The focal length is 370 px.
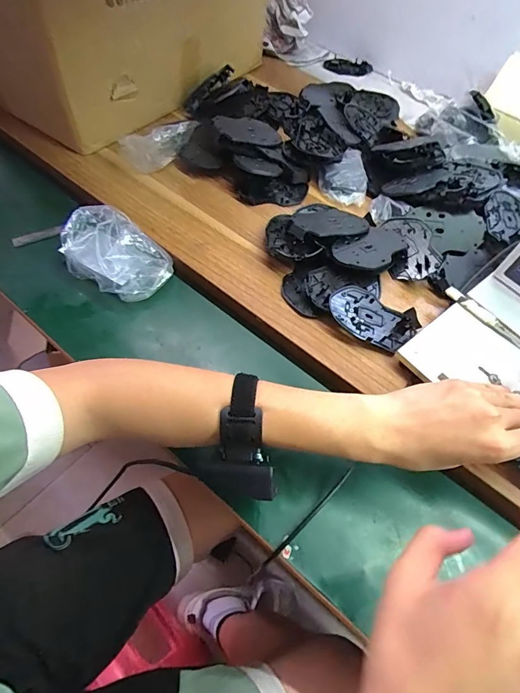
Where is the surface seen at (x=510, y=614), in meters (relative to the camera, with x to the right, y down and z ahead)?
(0.120, 0.129, 0.177)

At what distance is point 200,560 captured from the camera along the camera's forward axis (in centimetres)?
94.0

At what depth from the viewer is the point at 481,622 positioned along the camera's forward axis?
179 millimetres

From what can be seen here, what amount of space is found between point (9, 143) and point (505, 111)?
919 millimetres

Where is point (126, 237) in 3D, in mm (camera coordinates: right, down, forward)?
(-161, -130, 450)

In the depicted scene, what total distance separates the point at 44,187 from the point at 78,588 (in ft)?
1.82

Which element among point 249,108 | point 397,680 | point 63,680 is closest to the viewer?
point 397,680

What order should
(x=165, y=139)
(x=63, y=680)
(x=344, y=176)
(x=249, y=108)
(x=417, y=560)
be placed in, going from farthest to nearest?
(x=249, y=108) > (x=344, y=176) > (x=165, y=139) > (x=63, y=680) > (x=417, y=560)

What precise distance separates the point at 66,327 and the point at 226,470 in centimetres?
27.7

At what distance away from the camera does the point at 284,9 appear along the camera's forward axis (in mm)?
841

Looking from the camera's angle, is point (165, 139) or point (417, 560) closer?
point (417, 560)

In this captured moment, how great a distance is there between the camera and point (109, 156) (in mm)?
574

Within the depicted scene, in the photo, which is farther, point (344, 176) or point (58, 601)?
point (344, 176)

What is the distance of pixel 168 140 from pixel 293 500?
49.7 centimetres

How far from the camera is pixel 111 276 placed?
45.5cm

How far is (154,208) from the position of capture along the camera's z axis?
1.710ft

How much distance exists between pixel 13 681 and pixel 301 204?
67.1 centimetres

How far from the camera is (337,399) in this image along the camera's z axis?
12.58 inches

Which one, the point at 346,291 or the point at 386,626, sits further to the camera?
the point at 346,291

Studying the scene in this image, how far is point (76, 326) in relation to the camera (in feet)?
1.50

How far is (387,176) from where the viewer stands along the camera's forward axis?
61.5 cm

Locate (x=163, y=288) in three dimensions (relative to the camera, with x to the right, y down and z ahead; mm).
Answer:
(-125, -75, 484)

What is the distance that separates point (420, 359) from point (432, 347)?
0.02 meters
